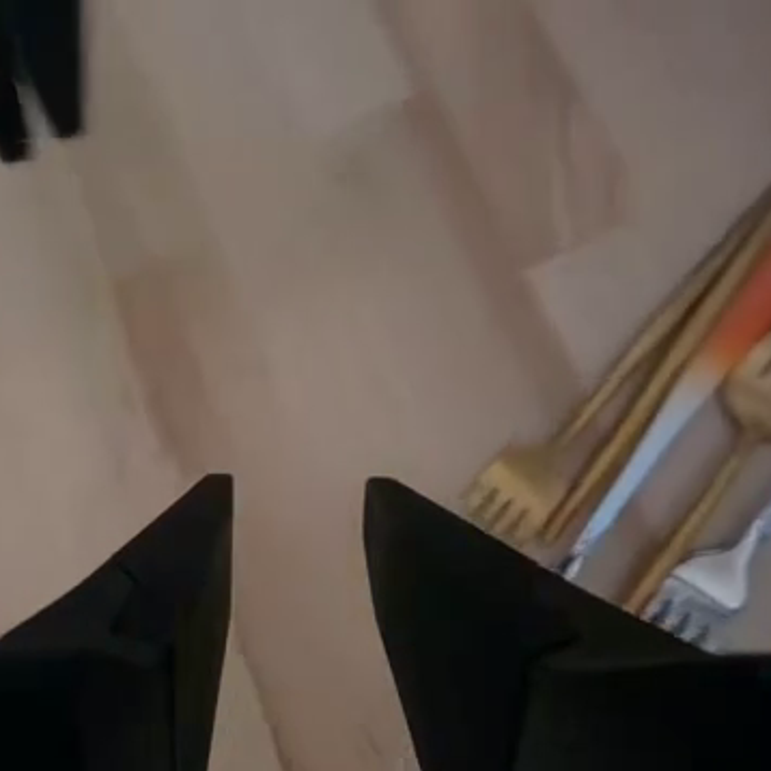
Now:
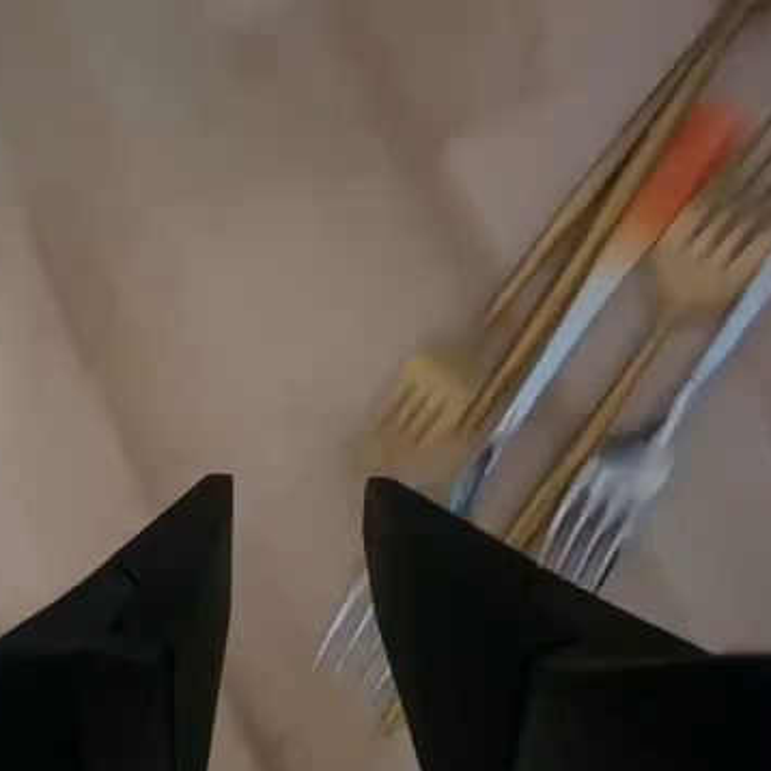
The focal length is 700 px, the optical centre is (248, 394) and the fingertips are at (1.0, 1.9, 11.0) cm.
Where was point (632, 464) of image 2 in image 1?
[712, 581]
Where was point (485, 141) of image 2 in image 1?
[569, 264]
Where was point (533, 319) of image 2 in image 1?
[613, 437]
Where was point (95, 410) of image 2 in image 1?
[169, 480]
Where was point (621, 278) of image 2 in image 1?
[701, 403]
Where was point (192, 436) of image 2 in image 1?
[265, 513]
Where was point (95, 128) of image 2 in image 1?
[195, 224]
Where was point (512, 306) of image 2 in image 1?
[592, 423]
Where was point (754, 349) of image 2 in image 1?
out of view
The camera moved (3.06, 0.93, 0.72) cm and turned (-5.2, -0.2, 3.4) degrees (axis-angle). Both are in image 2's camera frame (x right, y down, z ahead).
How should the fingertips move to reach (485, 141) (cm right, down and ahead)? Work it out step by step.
Same point in image 1: (569, 264)
Lens distortion: small
With the camera's turn undone = (569, 264) rotated by (5.2, 0.2, -3.4) degrees = (569, 177)
Disparity in x = 569 - 485 = 84 px
Pixels from centre = 569 - 248 = 321 px
Depth = (focal length * move right - pixels from centre * move ahead) / disparity = (700 * 3.06 - 321 * 0.72) / 84 = (2142 - 231.12) / 84 = 1910.88 / 84 = 22.7 cm
Right of the camera = (x - centre x) * depth / focal length = (485 - 248) * 22.7 / 700 = 7.7 cm
Down from the camera = (y - centre y) * depth / focal length = (141 - 394) * 22.7 / 700 = -8.2 cm
Offset = (right, down, depth) - fingertips = (7.7, -8.2, 22.7) - (1.0, 1.9, 11.0) = (6.7, -10.1, 11.7) cm
Is that point where the fingertips would close? no
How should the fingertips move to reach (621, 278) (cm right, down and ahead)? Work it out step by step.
Same point in image 1: (701, 403)
Lens distortion: small
With the camera's turn undone = (701, 403) rotated by (5.2, 0.2, -3.4) degrees = (704, 312)
Disparity in x = 704 - 621 = 83 px
Pixels from centre = 704 - 248 = 456 px
Depth = (focal length * move right - pixels from centre * move ahead) / disparity = (700 * 3.06 - 456 * 0.72) / 83 = (2142 - 328.32) / 83 = 1813.68 / 83 = 21.9 cm
Right of the camera = (x - centre x) * depth / focal length = (621 - 248) * 21.9 / 700 = 11.7 cm
Down from the camera = (y - centre y) * depth / focal length = (278 - 394) * 21.9 / 700 = -3.6 cm
Offset = (right, down, depth) - fingertips = (11.7, -3.6, 21.9) - (1.0, 1.9, 11.0) = (10.7, -5.5, 10.9) cm
Is that point where the fingertips would close? no
